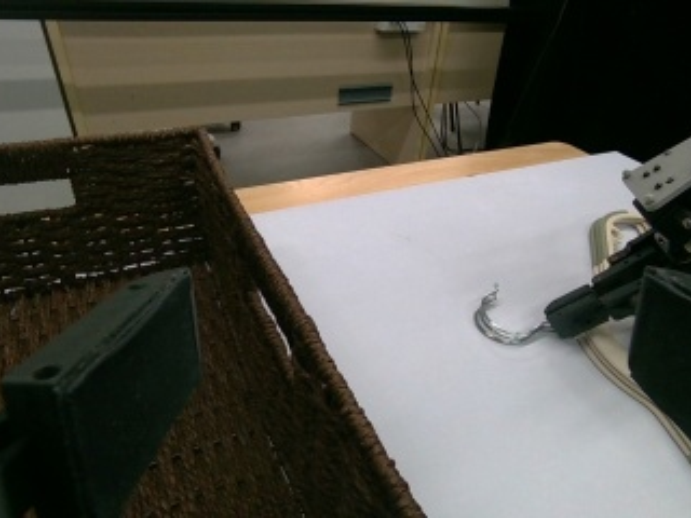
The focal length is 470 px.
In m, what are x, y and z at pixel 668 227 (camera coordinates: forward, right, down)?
(0.288, 0.206, -0.020)

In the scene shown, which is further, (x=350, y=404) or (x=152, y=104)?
(x=152, y=104)

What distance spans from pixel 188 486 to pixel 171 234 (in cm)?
20.5

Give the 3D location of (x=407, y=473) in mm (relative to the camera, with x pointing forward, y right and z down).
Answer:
(265, 35, 123)

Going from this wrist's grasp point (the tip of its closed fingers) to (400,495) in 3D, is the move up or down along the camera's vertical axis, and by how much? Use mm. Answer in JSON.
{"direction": "down", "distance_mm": 58}

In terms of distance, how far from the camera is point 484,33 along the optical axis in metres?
1.66

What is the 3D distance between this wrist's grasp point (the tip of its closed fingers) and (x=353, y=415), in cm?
5.8

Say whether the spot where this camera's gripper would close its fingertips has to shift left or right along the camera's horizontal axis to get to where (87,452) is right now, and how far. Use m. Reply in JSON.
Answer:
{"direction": "left", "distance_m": 0.048}

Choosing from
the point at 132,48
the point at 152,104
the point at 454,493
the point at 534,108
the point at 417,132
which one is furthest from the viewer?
the point at 417,132

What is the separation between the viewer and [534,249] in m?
0.47

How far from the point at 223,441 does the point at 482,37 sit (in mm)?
1758

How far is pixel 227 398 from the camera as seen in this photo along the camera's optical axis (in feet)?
0.97

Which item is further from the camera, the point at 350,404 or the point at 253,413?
the point at 253,413

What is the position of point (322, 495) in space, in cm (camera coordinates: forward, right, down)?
(20.3, -1.0, 10.2)

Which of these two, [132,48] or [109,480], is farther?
[132,48]

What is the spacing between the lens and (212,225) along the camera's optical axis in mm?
340

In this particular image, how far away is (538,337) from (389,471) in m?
0.27

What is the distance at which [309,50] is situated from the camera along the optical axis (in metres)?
1.47

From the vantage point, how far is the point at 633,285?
0.33 meters

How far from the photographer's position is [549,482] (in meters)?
0.27

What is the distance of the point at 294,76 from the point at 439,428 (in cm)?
140.4

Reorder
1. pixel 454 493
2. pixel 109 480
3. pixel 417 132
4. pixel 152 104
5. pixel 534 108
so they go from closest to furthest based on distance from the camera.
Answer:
pixel 109 480, pixel 454 493, pixel 152 104, pixel 534 108, pixel 417 132

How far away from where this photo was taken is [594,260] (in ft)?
1.48

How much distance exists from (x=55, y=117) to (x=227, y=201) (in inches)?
49.08

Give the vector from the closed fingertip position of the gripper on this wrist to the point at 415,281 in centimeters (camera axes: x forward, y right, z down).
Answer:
(30.0, 4.8, 1.3)

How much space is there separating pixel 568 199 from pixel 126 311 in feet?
1.91

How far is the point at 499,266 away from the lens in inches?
17.28
